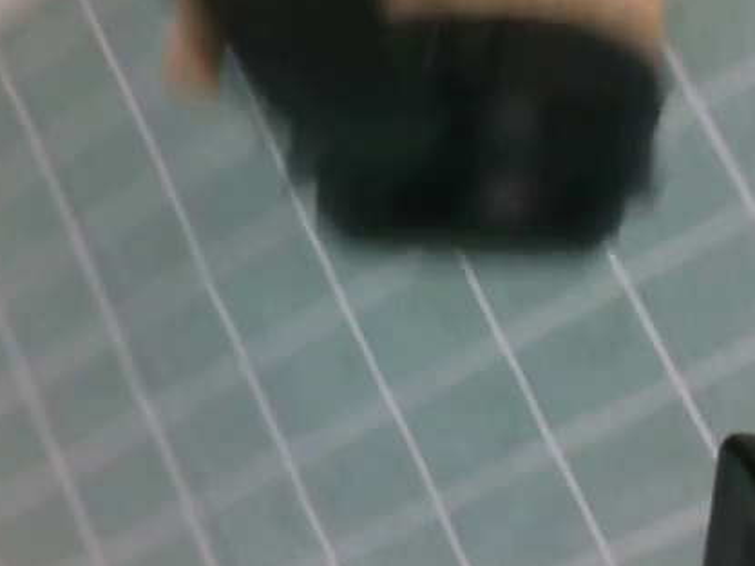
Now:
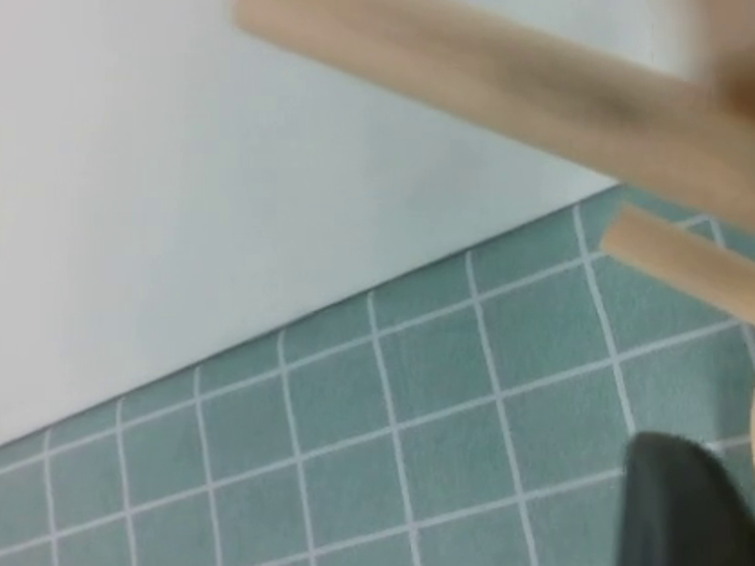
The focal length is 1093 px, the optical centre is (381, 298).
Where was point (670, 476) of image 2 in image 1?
on the gripper
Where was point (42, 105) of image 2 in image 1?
out of view
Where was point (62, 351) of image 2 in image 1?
out of view
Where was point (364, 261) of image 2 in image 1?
out of view
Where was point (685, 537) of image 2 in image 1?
on the gripper
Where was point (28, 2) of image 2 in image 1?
out of view
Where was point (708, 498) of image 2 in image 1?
on the gripper
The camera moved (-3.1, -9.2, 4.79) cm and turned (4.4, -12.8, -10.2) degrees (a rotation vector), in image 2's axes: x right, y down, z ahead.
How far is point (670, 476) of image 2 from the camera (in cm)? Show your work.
Match in image 1: it moves with the camera, so can't triangulate
Depth ≈ 10.3 cm
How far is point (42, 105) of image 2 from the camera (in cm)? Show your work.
Match in image 1: out of view, so can't triangulate
Depth ≈ 31.9 cm
